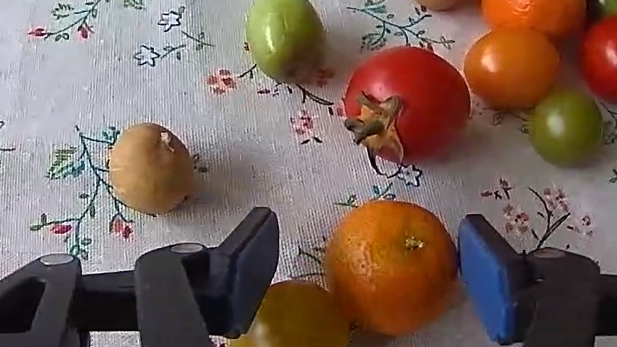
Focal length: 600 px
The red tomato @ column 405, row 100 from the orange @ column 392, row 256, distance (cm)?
Estimated: 5.2 centimetres.
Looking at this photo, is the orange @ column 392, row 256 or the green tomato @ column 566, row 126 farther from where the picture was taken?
The green tomato, I'd say.
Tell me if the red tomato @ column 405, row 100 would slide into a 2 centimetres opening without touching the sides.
No.
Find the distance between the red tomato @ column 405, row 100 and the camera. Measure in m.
0.173 metres, roughly.
